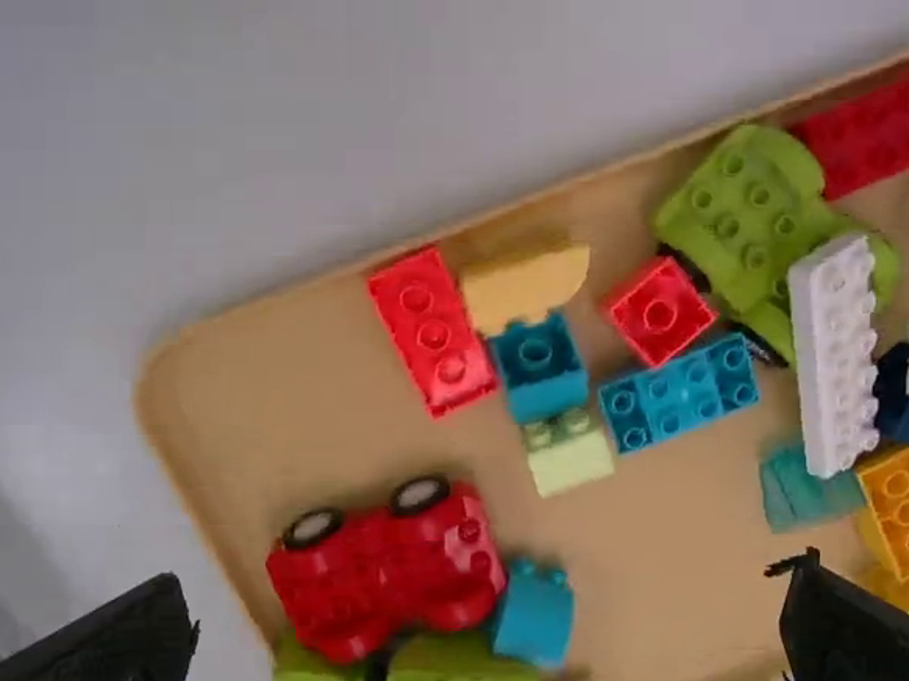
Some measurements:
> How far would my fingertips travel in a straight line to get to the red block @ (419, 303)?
16.8 cm
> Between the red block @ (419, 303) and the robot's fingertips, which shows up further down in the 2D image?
the robot's fingertips
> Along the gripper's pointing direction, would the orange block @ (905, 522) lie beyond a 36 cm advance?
no
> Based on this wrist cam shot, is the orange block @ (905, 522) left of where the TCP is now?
no
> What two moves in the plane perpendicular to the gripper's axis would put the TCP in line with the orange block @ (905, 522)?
right 19.2 cm, down 10.7 cm
